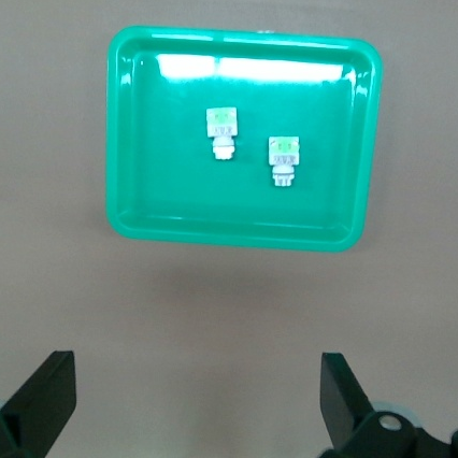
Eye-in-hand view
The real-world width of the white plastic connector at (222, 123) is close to 3.6 cm.
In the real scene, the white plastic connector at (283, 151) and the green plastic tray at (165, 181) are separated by 16.1 cm, point to point.
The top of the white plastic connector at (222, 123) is 2.3 cm above the table.
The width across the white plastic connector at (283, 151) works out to 3.6 cm.
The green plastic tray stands 2.8 cm high.
